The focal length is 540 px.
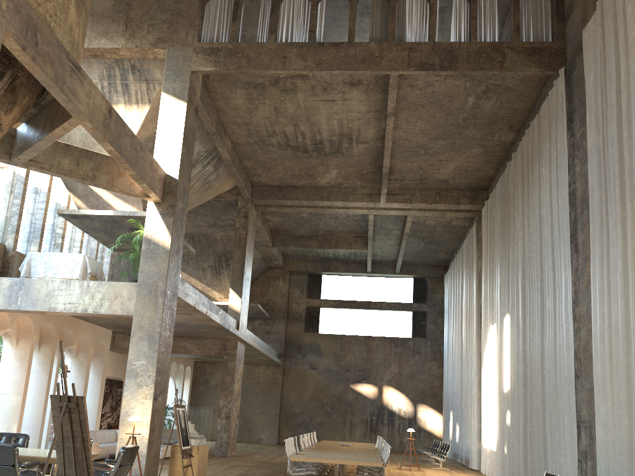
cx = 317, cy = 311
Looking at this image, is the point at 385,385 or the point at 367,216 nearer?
the point at 367,216

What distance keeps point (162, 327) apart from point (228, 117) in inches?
272

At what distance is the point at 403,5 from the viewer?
40.4 feet

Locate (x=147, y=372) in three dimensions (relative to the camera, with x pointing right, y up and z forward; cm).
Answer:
(-337, -120, 1078)

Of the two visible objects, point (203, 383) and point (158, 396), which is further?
point (203, 383)

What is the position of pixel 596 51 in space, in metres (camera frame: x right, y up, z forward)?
(4.80, 4.48, 9.38)

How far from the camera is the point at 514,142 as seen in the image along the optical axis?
50.0 feet

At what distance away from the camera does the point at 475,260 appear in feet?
63.1

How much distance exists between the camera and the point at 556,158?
11129mm

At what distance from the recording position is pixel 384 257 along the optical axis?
2685 cm

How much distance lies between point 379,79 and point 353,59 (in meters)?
1.30

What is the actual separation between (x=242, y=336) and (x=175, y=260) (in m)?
6.94

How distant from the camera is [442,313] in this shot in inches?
1076

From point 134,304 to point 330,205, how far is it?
9.59m

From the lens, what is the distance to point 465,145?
15622 millimetres

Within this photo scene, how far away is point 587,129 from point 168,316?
867 cm

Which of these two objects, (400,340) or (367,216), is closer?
(367,216)

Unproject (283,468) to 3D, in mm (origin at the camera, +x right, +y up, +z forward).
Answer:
(-962, -4378, 15229)

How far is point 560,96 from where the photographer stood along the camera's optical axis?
36.5 ft

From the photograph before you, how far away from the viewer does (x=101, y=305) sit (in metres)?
11.5

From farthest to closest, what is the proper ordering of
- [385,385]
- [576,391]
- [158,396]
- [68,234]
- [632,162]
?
[68,234], [385,385], [158,396], [576,391], [632,162]

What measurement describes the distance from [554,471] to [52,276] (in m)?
11.5

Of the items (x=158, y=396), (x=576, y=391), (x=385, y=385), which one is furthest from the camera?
(x=385, y=385)
